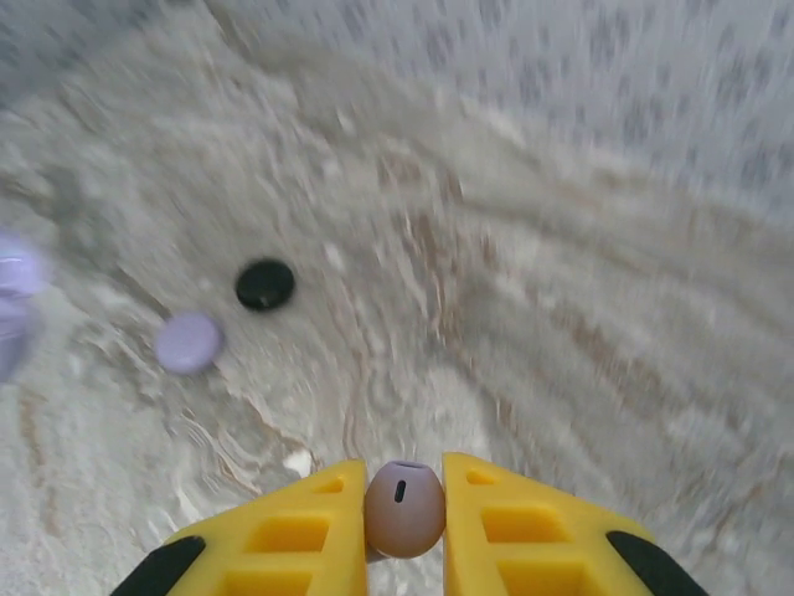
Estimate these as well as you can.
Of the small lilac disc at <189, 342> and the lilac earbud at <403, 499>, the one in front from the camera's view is the lilac earbud.
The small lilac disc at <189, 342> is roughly 4.8 cm across.
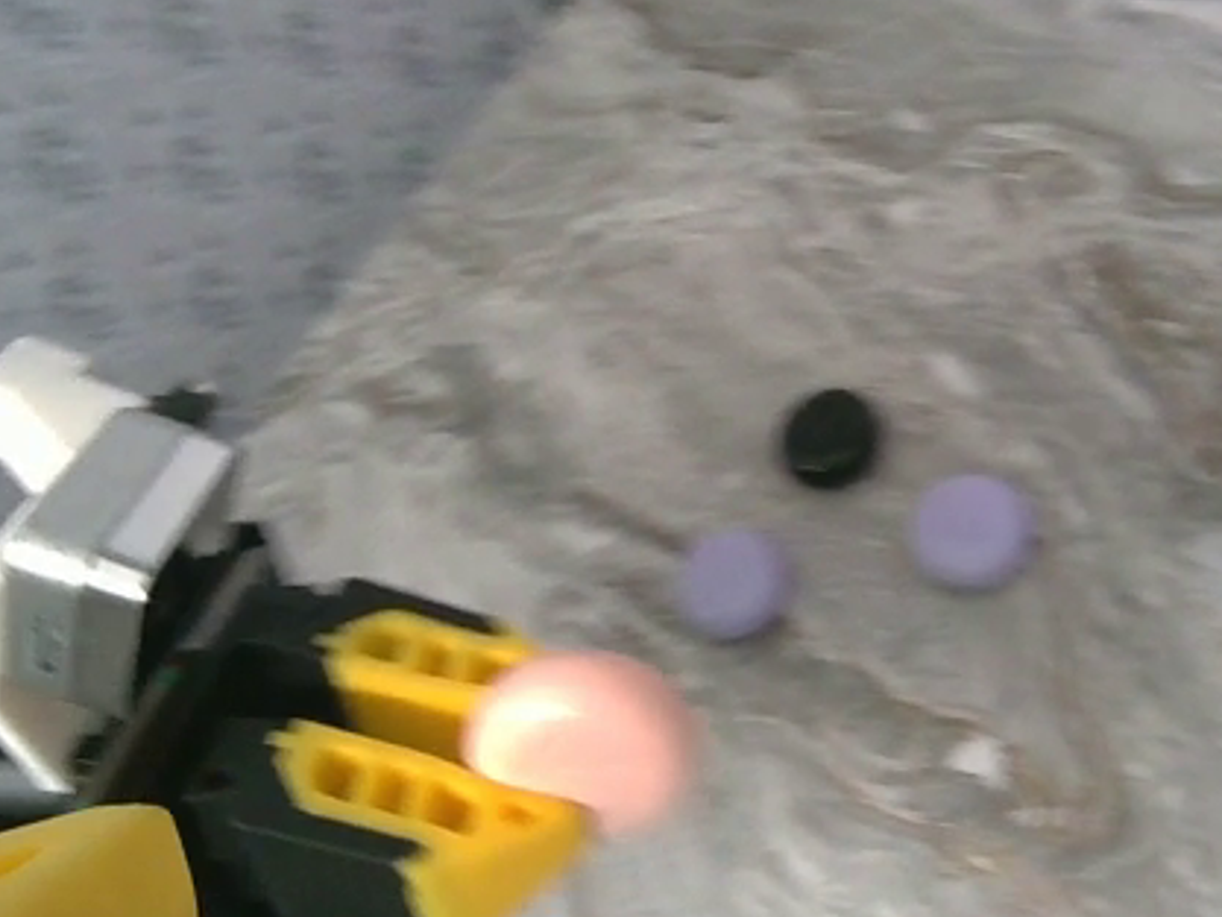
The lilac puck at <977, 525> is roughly 5.0 cm across.
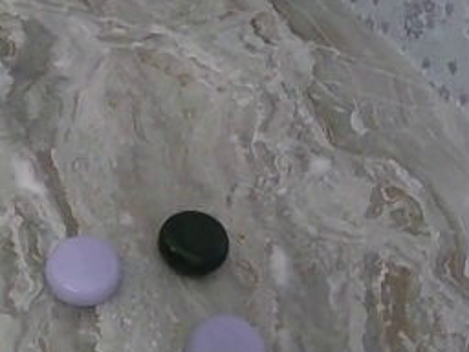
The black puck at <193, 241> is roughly 4.8 cm across.
